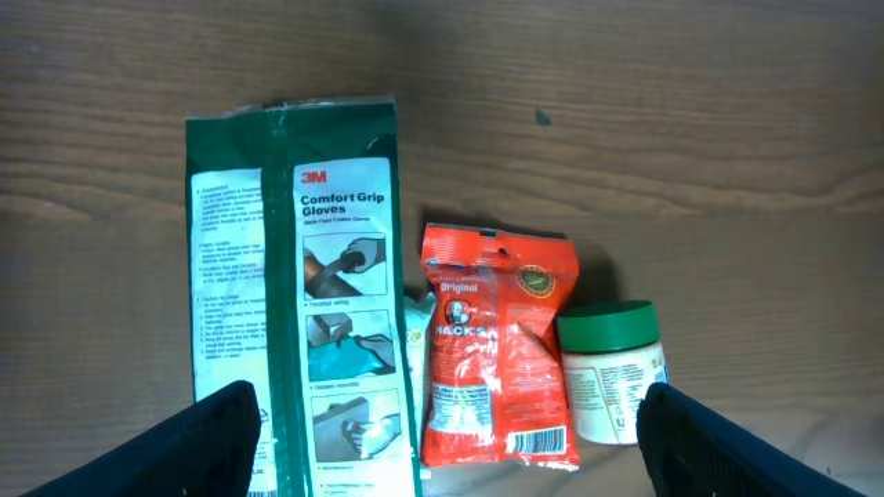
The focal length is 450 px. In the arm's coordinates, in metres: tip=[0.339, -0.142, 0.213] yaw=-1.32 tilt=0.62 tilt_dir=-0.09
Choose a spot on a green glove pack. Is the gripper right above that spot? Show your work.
Green glove pack: at (293, 173)
Going straight down, the gripper lands at: (374, 340)
Gap right in the picture ≈ -0.051 m
Gap up in the picture ≈ 0.102 m
Picture right, in the arm's axes = (cos(yaw), sin(yaw)) = (cos(-1.32), sin(-1.32)) = (0.248, -0.969)
Picture up, in the arm's axes = (-sin(yaw), cos(yaw)) = (0.969, 0.248)
Move = gap right × picture right + gap up × picture up = -0.051 × (0.248, -0.969) + 0.102 × (0.969, 0.248) = (0.086, 0.075) m
Goal = tip + move = (0.339, -0.142) + (0.086, 0.075) = (0.425, -0.067) m
Distance to move = √(0.086² + 0.075²) = 0.114 m
Lined up (within 0.02 m)? 0.114 ≥ 0.02, so no
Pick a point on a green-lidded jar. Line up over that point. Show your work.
Green-lidded jar: at (609, 332)
Going straight down, the gripper lands at: (374, 340)
Gap right in the picture ≈ 0.146 m
Gap up in the picture ≈ 0.005 m
Picture right, in the arm's axes = (cos(yaw), sin(yaw)) = (cos(-1.32), sin(-1.32)) = (0.248, -0.969)
Picture up, in the arm's axes = (-sin(yaw), cos(yaw)) = (0.969, 0.248)
Move = gap right × picture right + gap up × picture up = 0.146 × (0.248, -0.969) + 0.005 × (0.969, 0.248) = (0.041, -0.140) m
Goal = tip + move = (0.339, -0.142) + (0.041, -0.140) = (0.380, -0.282) m
Distance to move = √(0.041² + (-0.140)²) = 0.146 m
Lined up before the move (within 0.02 m)? 0.146 ≥ 0.02, so no
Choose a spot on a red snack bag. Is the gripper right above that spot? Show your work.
Red snack bag: at (502, 275)
Going straight down, the gripper lands at: (374, 340)
Gap right in the picture ≈ 0.085 m
Gap up in the picture ≈ 0.041 m
Picture right, in the arm's axes = (cos(yaw), sin(yaw)) = (cos(-1.32), sin(-1.32)) = (0.248, -0.969)
Picture up, in the arm's axes = (-sin(yaw), cos(yaw)) = (0.969, 0.248)
Move = gap right × picture right + gap up × picture up = 0.085 × (0.248, -0.969) + 0.041 × (0.969, 0.248) = (0.061, -0.072) m
Goal = tip + move = (0.339, -0.142) + (0.061, -0.072) = (0.400, -0.214) m
Distance to move = √(0.061² + (-0.072)²) = 0.094 m
Lined up (within 0.02 m)? 0.094 ≥ 0.02, so no
